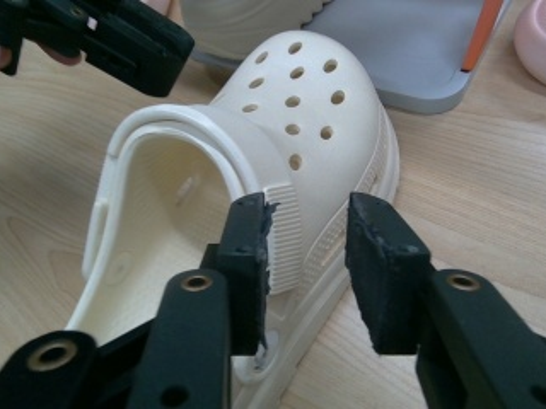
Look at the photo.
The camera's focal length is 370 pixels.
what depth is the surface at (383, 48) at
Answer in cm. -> Roughly 26.7 centimetres.
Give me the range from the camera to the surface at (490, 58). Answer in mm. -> Roughly 250 millimetres.
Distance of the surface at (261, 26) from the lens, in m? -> Roughly 0.269 metres.
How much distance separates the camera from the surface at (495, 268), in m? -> Roughly 0.178 metres.
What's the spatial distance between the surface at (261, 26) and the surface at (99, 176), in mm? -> Roughly 163 millimetres.
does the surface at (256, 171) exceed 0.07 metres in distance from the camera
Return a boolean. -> True
